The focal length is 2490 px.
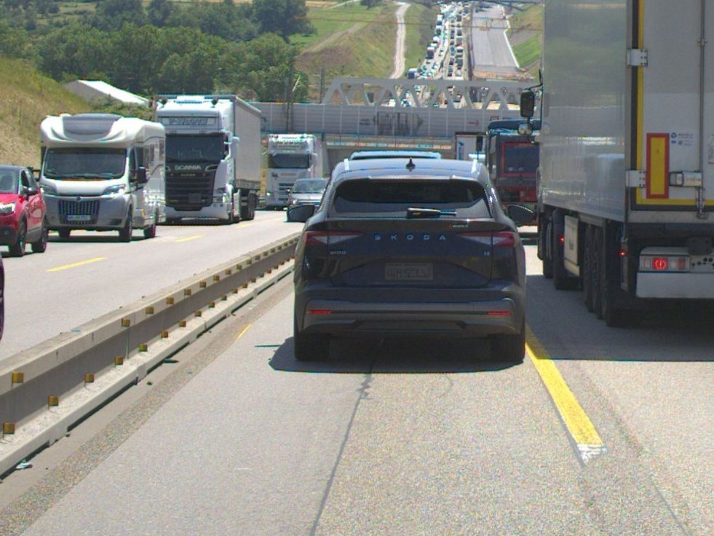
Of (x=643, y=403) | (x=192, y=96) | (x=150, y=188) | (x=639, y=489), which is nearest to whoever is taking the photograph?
(x=639, y=489)

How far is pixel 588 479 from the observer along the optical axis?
12.2 meters

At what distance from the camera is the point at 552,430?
14.6 m

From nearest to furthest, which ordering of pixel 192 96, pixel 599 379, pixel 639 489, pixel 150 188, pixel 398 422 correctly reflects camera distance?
pixel 639 489 < pixel 398 422 < pixel 599 379 < pixel 150 188 < pixel 192 96

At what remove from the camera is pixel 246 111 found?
3067 inches

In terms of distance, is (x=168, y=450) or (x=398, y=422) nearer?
(x=168, y=450)

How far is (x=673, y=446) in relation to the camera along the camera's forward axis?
1368 centimetres

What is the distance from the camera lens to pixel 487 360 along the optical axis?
1994 cm

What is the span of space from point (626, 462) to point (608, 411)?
268 cm

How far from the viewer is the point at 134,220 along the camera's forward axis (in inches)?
2141

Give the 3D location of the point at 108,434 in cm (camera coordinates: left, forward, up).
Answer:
(141, 1425, -93)

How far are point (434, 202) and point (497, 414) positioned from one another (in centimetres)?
320

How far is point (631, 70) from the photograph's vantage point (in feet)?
76.4

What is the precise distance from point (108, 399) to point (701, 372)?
18.5 feet

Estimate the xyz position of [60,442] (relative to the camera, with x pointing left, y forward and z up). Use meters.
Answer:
(1.55, 13.21, -0.91)

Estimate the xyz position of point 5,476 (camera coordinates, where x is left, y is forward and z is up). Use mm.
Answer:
(1608, 11540, -948)

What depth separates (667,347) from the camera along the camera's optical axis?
21448mm

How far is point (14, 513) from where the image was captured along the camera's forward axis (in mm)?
10929

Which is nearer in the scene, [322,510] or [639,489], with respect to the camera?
[322,510]

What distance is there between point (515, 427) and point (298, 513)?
3.91 m

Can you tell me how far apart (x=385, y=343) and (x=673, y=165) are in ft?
12.6

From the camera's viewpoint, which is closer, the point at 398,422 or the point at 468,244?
the point at 398,422

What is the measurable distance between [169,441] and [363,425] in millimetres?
1472
